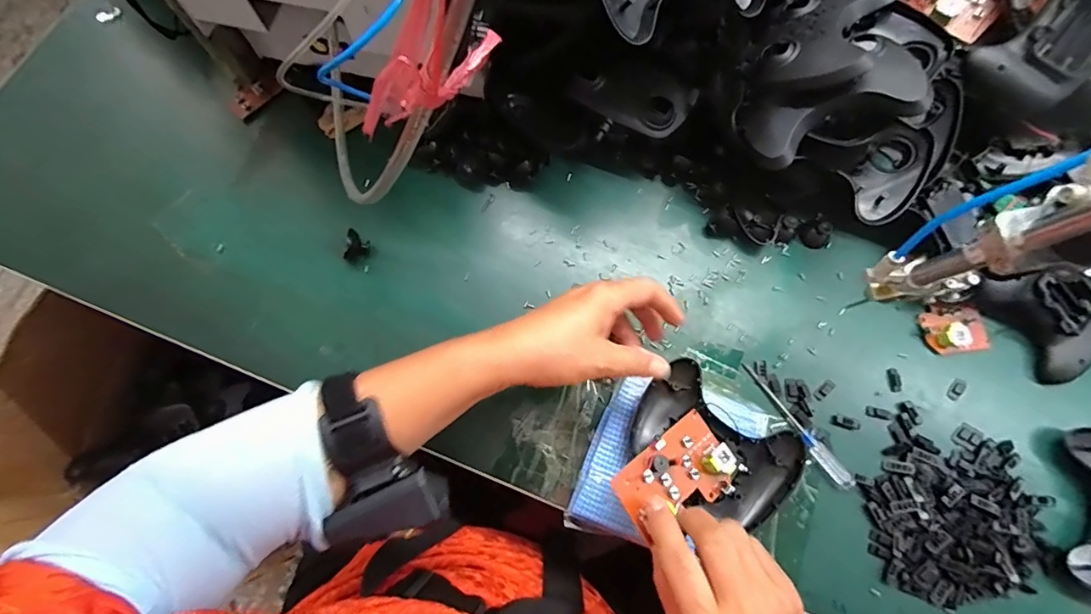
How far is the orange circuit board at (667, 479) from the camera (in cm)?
32.9
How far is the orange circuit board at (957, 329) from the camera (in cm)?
41.2
